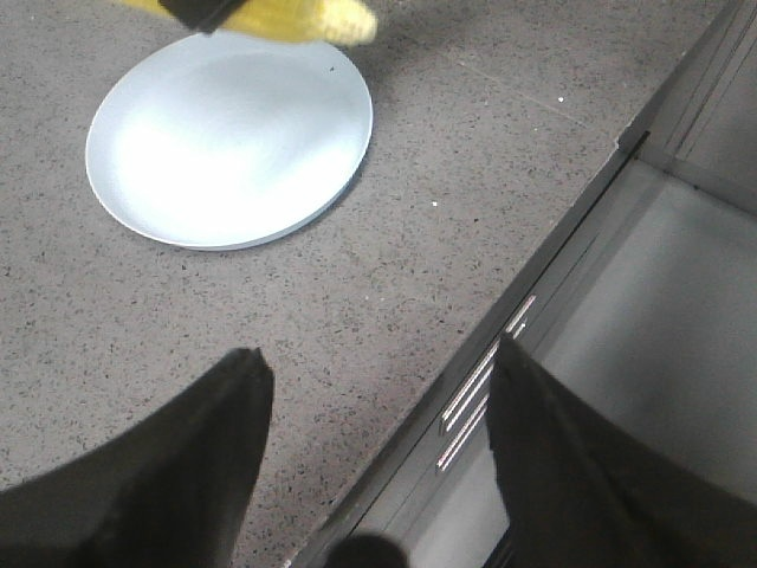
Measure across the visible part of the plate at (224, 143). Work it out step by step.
True span: about 18.2 cm
Edge pixels: (90, 127), (363, 157)
Span in pixels = sqrt((363 - 90)^2 + (157 - 127)^2) = 275 px
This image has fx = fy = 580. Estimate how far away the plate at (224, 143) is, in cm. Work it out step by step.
Depth = focal length * true span / span in pixels = 580 * 18.2 / 275 = 38.4 cm
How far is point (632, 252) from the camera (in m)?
1.273
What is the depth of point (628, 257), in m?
1.269
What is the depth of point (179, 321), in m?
0.329
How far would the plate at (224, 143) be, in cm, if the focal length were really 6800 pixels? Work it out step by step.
Depth = focal length * true span / span in pixels = 6800 * 18.2 / 275 = 450.0 cm
